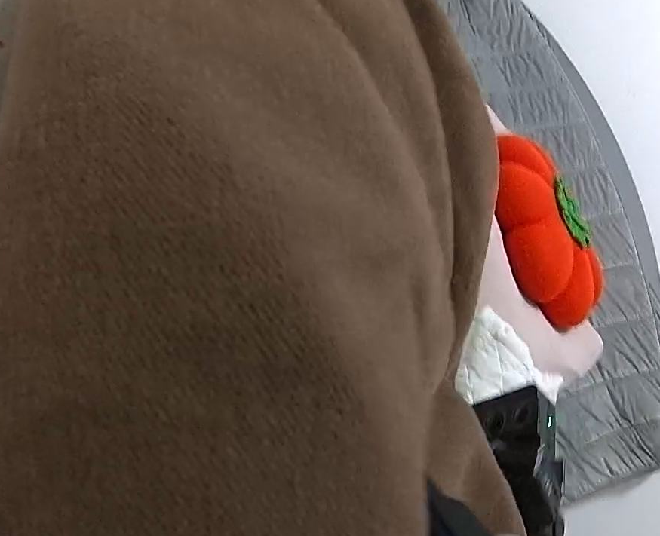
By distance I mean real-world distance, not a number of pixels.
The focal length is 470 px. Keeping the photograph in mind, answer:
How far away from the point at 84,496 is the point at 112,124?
0.219 ft

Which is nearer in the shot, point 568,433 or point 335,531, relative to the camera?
point 335,531

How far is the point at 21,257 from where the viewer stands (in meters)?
0.071

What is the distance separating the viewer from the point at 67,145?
0.075 m

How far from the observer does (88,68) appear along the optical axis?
3.17 inches

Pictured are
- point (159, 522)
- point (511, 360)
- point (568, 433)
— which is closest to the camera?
point (159, 522)

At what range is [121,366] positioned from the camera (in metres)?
0.068

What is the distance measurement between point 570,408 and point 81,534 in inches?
46.98

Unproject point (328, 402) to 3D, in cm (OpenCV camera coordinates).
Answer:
(0.0, 2.2, 7.4)

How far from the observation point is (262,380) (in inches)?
2.84

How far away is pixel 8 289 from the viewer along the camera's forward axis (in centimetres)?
7.0

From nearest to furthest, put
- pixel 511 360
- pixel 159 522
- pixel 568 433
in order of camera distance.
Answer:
1. pixel 159 522
2. pixel 511 360
3. pixel 568 433

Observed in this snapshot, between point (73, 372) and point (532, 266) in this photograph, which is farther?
point (532, 266)

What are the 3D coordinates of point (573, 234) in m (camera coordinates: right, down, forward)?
(0.432, -0.071, 0.737)

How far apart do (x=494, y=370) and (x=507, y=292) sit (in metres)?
0.144

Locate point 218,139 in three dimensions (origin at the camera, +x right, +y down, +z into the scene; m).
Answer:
(-0.019, -0.024, 0.081)

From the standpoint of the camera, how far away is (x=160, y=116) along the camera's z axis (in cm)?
7.9

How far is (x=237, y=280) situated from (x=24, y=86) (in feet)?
0.218

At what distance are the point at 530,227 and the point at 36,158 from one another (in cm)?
74.8

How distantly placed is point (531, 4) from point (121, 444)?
6.211 feet

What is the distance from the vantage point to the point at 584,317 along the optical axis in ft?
2.457

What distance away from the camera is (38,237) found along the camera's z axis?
0.072 m

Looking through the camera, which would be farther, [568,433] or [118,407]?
[568,433]
